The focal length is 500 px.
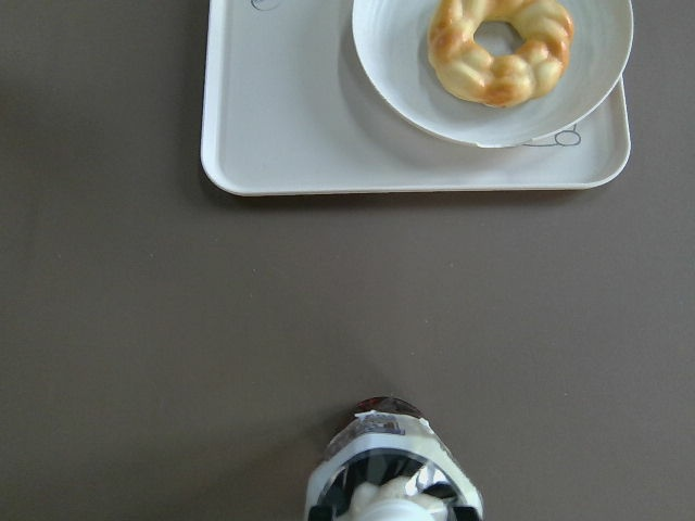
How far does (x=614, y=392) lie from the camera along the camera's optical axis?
332 millimetres

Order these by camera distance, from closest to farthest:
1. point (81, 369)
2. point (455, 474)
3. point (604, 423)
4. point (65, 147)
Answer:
point (455, 474) → point (604, 423) → point (81, 369) → point (65, 147)

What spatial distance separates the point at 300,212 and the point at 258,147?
2.36 inches

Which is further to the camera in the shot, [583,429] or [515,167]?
[515,167]

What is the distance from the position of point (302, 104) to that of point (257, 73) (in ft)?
0.146

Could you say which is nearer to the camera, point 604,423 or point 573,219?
point 604,423

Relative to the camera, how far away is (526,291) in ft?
1.140

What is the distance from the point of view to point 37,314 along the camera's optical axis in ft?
1.193

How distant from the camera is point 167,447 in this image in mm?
341

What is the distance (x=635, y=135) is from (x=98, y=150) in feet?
1.320

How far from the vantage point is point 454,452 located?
0.330 m

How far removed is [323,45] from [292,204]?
0.130 meters

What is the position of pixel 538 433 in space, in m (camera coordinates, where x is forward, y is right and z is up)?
(0.329, 0.124, -0.115)

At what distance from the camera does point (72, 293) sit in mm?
365

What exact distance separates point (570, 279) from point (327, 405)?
0.188 meters

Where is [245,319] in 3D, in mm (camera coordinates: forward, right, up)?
(355, -73, -43)

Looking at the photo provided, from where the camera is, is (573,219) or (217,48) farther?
(217,48)

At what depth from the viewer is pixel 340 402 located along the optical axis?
34.0 centimetres

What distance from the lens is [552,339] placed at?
34.1 centimetres

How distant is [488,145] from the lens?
348 millimetres

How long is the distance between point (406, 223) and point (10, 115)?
0.324 m

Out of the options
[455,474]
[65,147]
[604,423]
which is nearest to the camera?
[455,474]

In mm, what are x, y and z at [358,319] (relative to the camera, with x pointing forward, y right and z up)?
(350, 7, -42)
